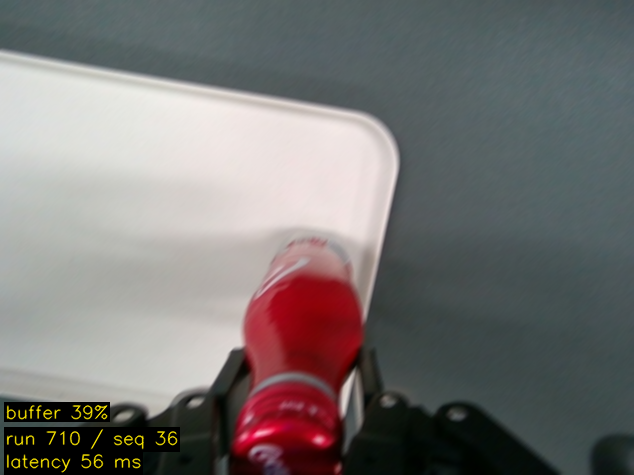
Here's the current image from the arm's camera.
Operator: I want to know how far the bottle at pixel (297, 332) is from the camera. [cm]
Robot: Roughly 13.3 cm from the viewpoint.
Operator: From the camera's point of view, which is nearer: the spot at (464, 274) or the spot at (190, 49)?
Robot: The spot at (190, 49) is closest.
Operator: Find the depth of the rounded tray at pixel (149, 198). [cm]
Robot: The camera is 27.7 cm from the rounded tray at pixel (149, 198).
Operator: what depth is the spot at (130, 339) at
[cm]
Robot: Close to 30.8 cm.
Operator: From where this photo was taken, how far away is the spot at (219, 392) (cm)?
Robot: That's 11.8 cm.
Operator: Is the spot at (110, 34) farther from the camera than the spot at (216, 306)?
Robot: no
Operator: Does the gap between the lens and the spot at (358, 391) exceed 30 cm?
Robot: no
